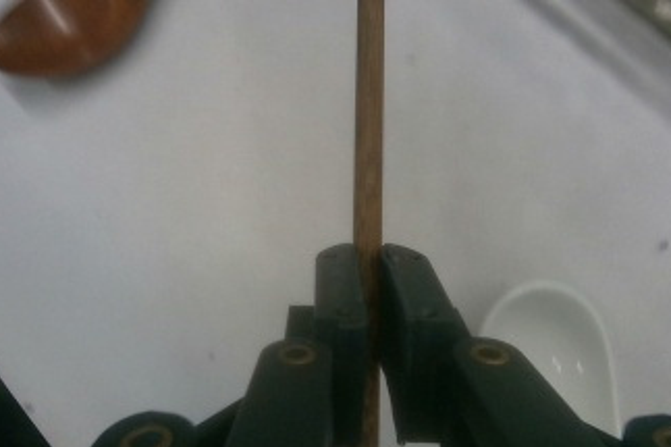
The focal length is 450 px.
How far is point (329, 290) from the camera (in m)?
0.077
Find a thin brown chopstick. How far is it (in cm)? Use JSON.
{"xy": [368, 125], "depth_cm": 8.7}
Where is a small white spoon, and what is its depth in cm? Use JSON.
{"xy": [553, 344], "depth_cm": 15.4}
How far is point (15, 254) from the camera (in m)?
0.168
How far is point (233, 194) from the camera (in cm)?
16.8
